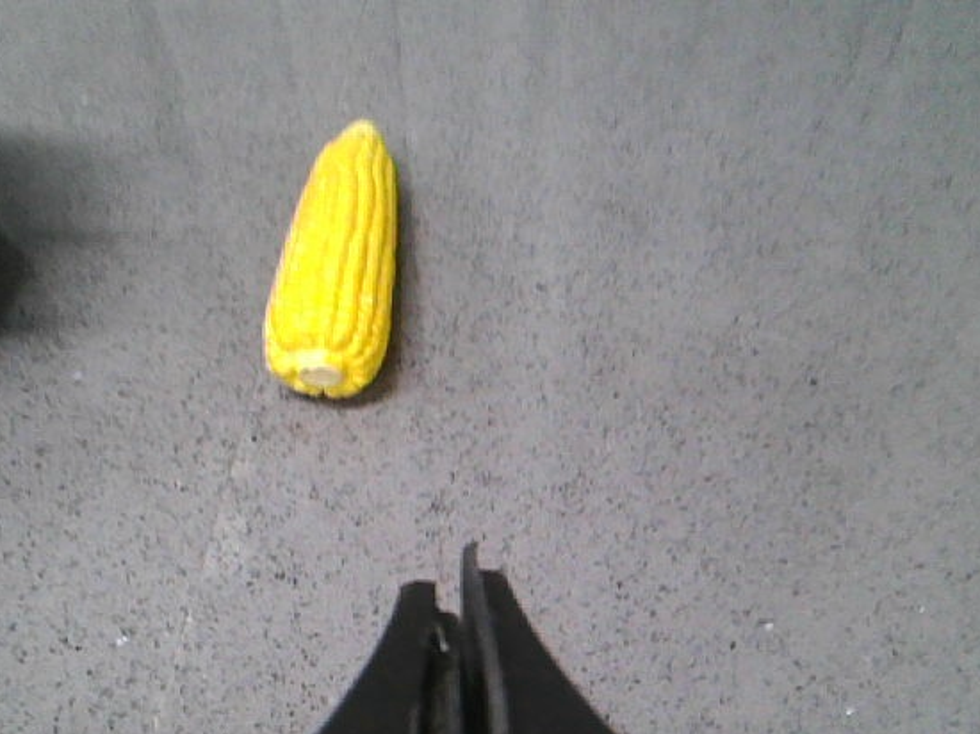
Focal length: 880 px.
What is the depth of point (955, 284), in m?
0.41
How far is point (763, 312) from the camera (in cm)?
40.2
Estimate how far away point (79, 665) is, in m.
0.30
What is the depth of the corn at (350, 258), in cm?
37.8
